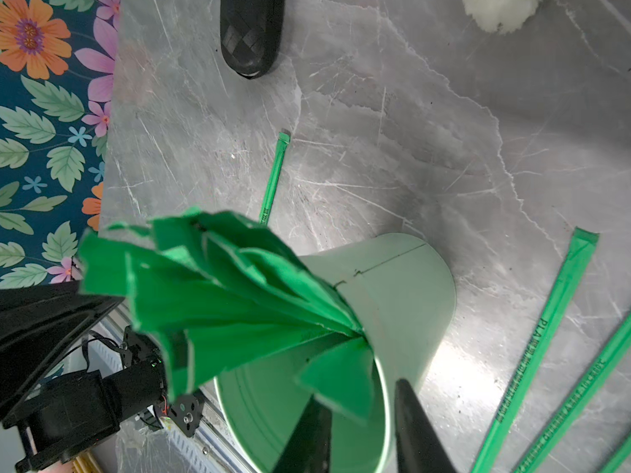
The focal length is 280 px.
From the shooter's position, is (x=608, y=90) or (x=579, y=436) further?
(x=579, y=436)

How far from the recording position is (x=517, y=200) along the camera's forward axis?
197mm

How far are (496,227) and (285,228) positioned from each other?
0.21 m

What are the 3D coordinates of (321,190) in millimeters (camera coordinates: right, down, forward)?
(9, -45, 297)

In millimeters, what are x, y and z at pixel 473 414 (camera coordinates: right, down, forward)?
(137, 144, 229)

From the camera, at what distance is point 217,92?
372 mm

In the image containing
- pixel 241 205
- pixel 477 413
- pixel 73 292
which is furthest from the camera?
pixel 241 205

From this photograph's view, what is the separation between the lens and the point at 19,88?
0.51 metres

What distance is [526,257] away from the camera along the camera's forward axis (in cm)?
19.7

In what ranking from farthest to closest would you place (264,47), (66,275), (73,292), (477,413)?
(66,275), (264,47), (477,413), (73,292)

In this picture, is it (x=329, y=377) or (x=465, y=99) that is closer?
(x=329, y=377)

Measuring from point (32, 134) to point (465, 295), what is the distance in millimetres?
694

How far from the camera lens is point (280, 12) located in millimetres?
296

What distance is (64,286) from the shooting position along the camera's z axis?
157mm

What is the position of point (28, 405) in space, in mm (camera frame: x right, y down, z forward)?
(-316, 176, 369)

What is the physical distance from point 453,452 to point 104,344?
59.0 centimetres

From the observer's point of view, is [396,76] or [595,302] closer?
[595,302]

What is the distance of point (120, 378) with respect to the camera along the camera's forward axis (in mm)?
447

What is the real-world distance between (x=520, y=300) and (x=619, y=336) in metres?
0.06

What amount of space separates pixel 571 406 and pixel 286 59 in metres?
0.39

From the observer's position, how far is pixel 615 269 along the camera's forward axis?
6.59 inches

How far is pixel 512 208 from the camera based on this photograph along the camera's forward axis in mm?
200

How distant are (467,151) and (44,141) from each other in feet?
2.20
